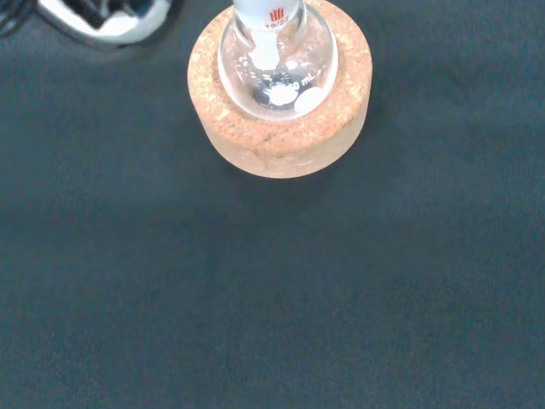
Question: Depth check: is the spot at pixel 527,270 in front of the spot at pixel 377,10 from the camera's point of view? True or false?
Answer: true

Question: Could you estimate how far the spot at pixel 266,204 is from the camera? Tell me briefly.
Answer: The camera is 23.9 cm from the spot at pixel 266,204.

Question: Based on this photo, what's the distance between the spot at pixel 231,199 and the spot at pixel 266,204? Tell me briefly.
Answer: Looks like 1.6 cm.

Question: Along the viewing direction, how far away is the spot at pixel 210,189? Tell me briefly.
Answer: Maybe 24.4 cm.

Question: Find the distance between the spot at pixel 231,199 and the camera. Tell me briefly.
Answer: I'd estimate 24.1 cm.

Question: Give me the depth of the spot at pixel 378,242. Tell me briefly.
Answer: Around 22.9 cm.

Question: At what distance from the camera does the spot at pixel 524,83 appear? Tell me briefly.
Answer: Approximately 24.9 cm.

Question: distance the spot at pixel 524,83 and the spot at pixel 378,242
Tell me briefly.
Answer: Straight line: 10.2 cm.

